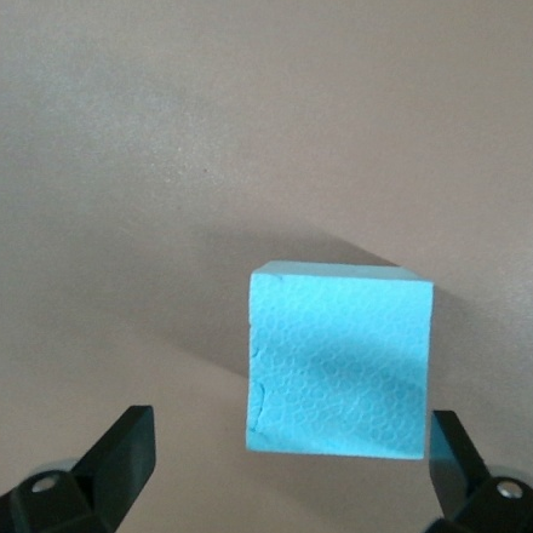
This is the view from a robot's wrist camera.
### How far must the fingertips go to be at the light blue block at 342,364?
I'd put it at 35mm.

